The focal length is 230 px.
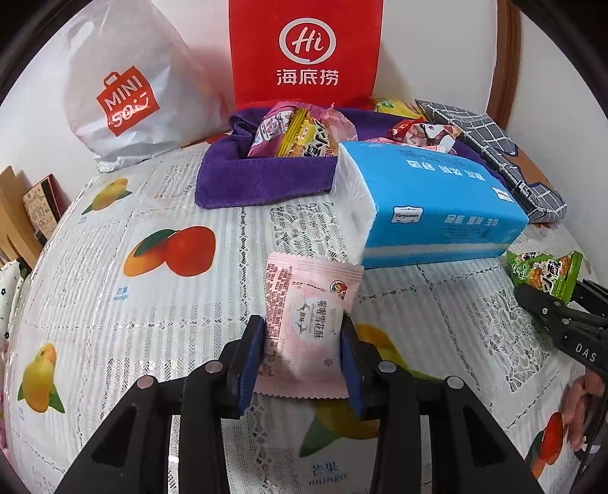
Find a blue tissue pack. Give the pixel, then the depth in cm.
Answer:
(437, 205), 11.3 cm

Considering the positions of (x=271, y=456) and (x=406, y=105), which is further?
(x=406, y=105)

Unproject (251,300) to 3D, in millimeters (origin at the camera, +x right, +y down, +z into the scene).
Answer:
(-29, 22, 137)

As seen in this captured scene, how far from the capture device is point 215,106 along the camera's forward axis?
0.29 m

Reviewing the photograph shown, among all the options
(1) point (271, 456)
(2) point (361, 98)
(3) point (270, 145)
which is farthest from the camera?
(2) point (361, 98)

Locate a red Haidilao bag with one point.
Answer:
(304, 53)

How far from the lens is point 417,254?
0.14 metres

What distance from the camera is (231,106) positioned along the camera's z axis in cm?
32.9

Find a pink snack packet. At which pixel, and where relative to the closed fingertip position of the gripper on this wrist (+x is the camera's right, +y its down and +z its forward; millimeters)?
(308, 323), offset (4, -7, -22)

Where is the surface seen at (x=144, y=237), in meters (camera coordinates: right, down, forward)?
(-0.136, -0.024, 0.171)

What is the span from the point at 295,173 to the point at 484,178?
16.1cm

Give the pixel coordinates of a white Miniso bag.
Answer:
(125, 87)

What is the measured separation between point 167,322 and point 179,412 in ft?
0.25

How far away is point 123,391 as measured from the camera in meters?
0.09

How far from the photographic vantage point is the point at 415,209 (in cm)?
11.2

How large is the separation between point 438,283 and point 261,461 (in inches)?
6.14

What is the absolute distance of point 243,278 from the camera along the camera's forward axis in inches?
5.81

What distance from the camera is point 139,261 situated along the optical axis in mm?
154

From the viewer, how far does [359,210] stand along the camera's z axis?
13.2 cm

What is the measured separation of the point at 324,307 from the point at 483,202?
13.1 cm

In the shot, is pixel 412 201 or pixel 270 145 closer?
pixel 412 201

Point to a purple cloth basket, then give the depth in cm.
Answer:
(262, 179), 18.0 cm
